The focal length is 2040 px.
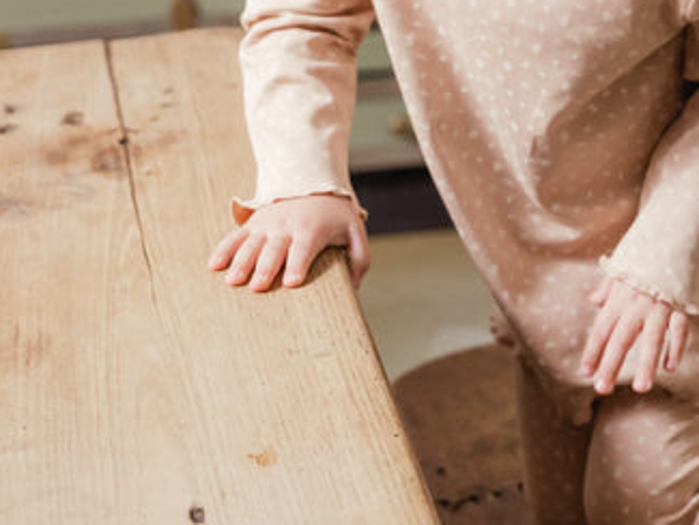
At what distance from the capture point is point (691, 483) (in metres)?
1.58

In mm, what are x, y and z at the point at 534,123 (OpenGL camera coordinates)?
(139, 104, -1527)

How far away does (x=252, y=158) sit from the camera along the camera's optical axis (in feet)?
5.01

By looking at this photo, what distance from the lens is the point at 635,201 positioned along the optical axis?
5.23 ft

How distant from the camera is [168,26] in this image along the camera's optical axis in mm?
3356

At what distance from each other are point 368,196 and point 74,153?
6.36 feet

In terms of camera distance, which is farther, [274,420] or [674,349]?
[674,349]

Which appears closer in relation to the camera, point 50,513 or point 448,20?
point 50,513

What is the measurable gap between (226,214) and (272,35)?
207mm

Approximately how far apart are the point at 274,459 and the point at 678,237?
19.1 inches

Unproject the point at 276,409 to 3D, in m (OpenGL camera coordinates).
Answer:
(-0.04, -0.08, -1.14)

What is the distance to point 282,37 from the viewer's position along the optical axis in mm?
1565

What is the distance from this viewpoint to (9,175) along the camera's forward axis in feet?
4.93

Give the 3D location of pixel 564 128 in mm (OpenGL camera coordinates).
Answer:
(163, 102, -1542)

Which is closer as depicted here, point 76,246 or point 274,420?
point 274,420

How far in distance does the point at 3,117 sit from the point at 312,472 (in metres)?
0.65

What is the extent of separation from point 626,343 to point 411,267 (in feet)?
6.24

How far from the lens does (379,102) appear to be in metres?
3.40

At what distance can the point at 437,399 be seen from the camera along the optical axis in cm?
188

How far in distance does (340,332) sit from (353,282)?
135 millimetres

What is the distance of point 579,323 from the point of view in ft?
5.27
